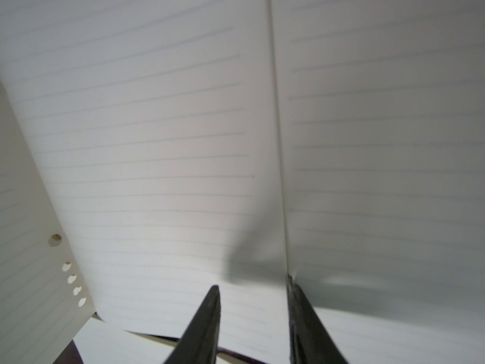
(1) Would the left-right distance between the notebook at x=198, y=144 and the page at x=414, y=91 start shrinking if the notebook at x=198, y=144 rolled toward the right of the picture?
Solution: yes
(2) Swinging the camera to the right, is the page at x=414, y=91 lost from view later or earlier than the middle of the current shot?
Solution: later
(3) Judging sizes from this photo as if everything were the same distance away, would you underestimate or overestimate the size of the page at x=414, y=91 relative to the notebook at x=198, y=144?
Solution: overestimate
